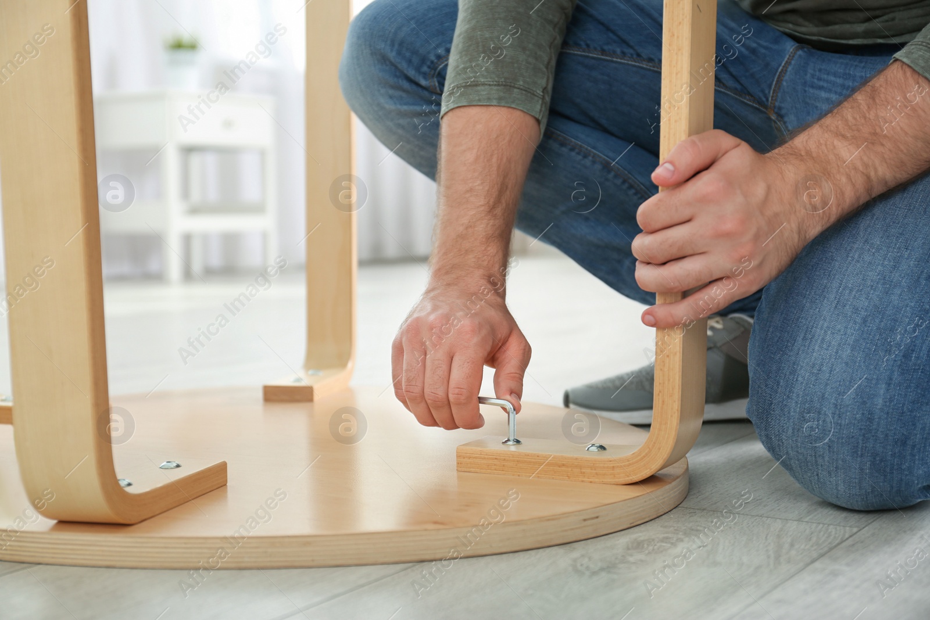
Comparing the spot at pixel <335, 16> and the spot at pixel <856, 413>, the smaller distance from the camera belongs to the spot at pixel <856, 413>.
The estimated depth of the gray sneaker from the camera is 1.3 metres.
The distance from the gray sneaker at <641, 379> to the spot at pixel <856, 413> is 0.3 metres.
Measured from the camera, the spot at pixel <632, 170> is 1.3 metres away.
A string stretched from the spot at pixel <335, 16> to the spot at pixel <379, 83> would measure 0.1 metres.
The distance between the lens and the spot at pixel <379, 83> is 1.3 metres.
